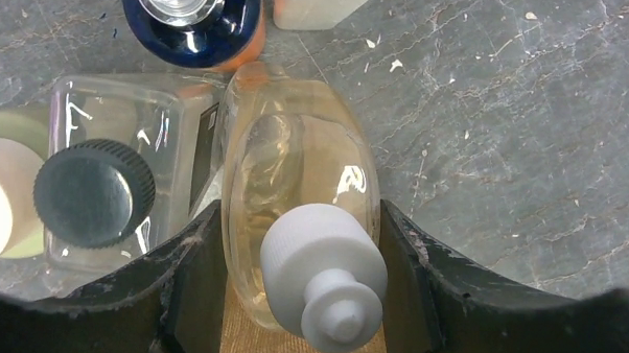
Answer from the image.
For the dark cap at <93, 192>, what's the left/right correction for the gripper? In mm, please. 64 left
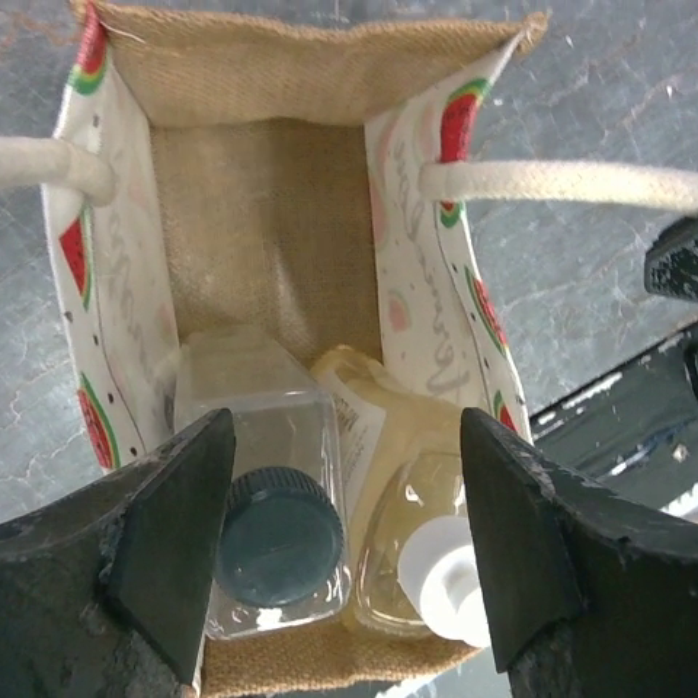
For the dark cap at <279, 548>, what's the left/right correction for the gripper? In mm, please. 16 left
